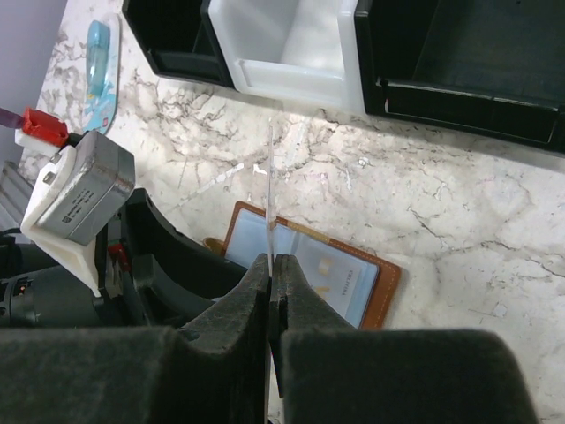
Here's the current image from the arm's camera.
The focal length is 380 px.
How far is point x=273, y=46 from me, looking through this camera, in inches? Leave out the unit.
12

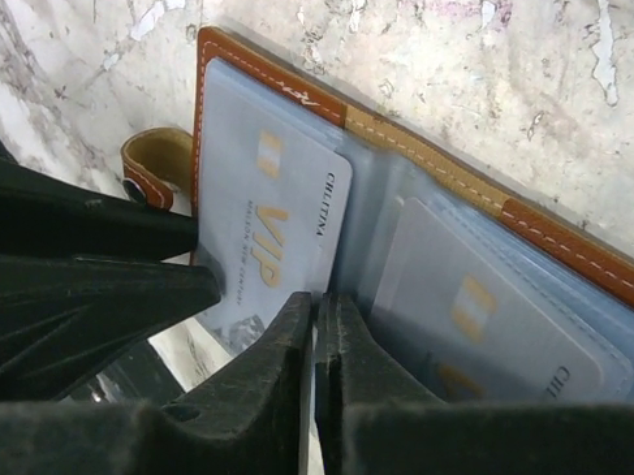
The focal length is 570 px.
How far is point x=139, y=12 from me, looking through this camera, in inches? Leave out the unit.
8

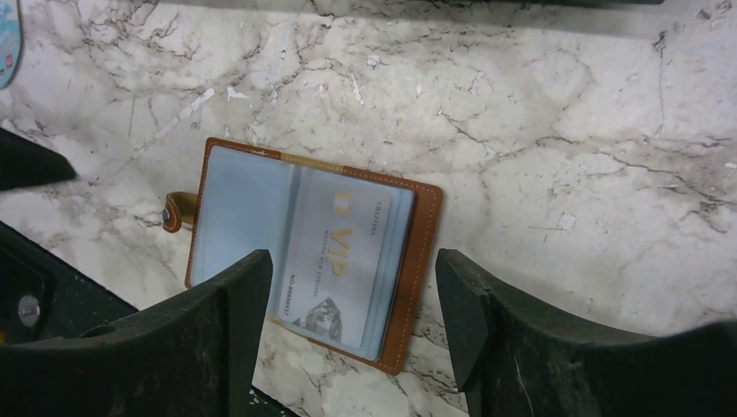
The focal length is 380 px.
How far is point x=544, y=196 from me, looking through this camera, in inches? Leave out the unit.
7

